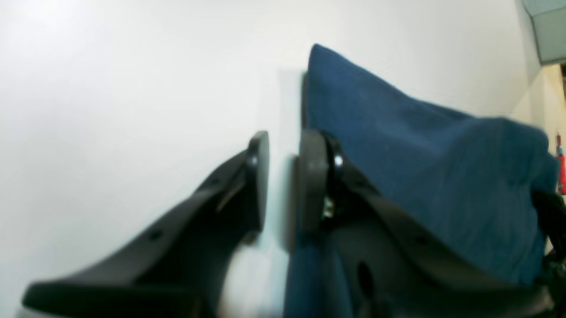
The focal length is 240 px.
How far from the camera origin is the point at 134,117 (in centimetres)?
9.3

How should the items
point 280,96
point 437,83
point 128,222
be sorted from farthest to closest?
point 437,83 > point 280,96 > point 128,222

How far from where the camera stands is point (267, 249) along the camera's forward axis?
119mm

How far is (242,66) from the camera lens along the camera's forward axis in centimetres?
12.0

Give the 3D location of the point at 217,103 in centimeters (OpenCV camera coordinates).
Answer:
(-3.3, -2.7, 11.1)

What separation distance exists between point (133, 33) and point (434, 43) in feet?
0.814

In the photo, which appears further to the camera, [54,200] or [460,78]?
[460,78]

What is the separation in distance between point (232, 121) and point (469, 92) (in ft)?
0.900

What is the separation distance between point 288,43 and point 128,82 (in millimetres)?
84

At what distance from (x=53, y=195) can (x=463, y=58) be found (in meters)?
0.348

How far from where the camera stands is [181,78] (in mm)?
104

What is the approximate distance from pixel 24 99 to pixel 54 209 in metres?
0.037

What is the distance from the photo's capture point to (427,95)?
0.213 m

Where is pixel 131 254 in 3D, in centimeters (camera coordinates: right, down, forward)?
(-3.5, 2.1, 5.4)

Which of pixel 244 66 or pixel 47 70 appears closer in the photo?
pixel 47 70

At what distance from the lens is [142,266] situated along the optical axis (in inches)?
1.96

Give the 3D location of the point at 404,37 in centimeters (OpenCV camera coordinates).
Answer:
(9.8, -10.5, 20.1)

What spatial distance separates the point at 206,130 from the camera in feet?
0.353

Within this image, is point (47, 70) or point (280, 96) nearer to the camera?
point (47, 70)

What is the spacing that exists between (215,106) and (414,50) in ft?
0.616

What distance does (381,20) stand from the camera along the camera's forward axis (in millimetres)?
185

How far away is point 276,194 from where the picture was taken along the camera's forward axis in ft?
0.411

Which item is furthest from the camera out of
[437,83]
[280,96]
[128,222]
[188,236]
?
[437,83]
